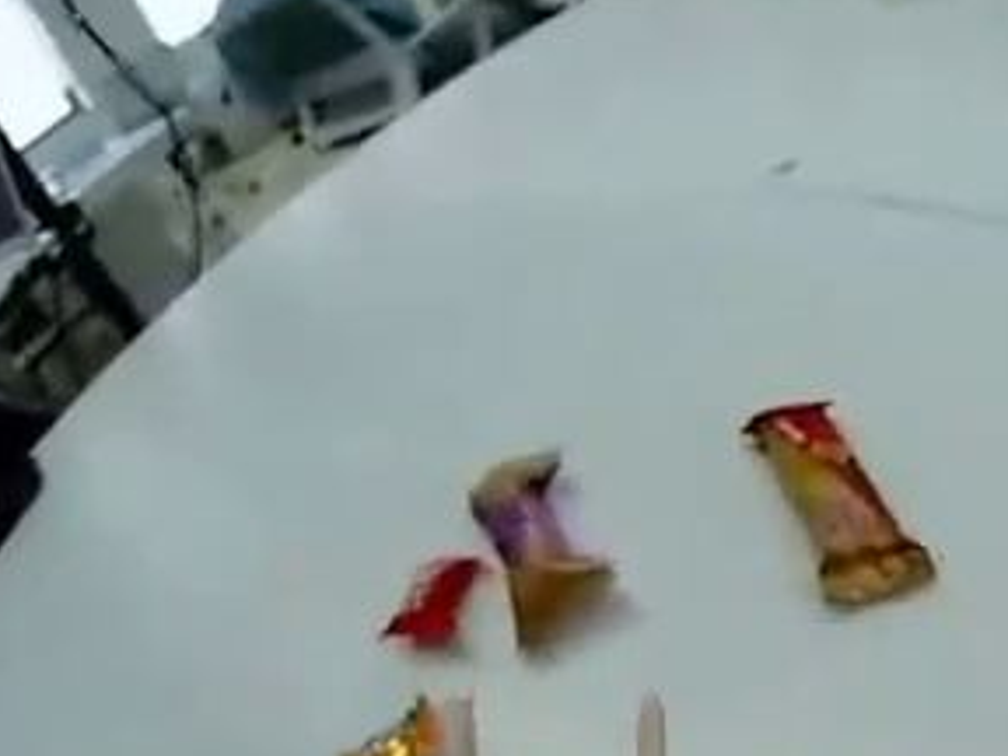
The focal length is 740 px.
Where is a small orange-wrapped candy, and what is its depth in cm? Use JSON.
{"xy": [866, 558], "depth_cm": 21.4}
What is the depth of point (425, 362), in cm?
38.4
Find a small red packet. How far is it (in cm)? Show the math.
Position in the image: (439, 593)
Edges: (415, 644), (451, 557)
Size in pixels = √((451 - 415)² + (644 - 557)²) = 94 px
Physical size ≈ 3.5 cm
Distance from the camera = focal length · physical size / size in pixels = 740 · 3.5 / 94 = 27.6 cm
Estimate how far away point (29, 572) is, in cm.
40.7
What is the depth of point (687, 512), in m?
0.264
